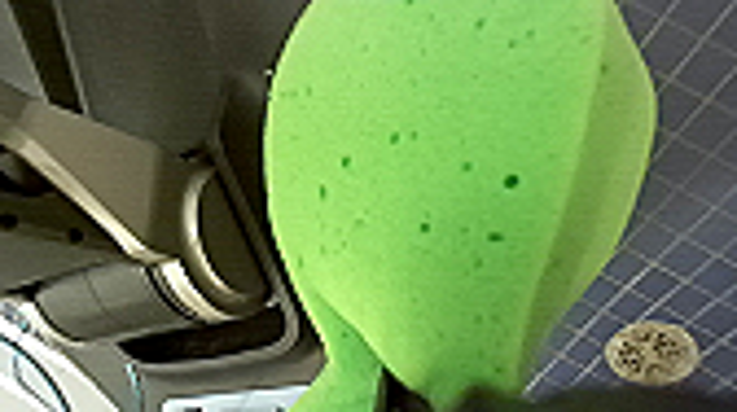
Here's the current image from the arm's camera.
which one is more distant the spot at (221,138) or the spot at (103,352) the spot at (103,352)
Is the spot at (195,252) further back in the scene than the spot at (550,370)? no
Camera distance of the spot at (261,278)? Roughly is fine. 0.30 m
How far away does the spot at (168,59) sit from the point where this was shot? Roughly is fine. 0.35 m
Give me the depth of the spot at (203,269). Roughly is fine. 0.26 m
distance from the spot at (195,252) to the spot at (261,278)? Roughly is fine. 0.06 m
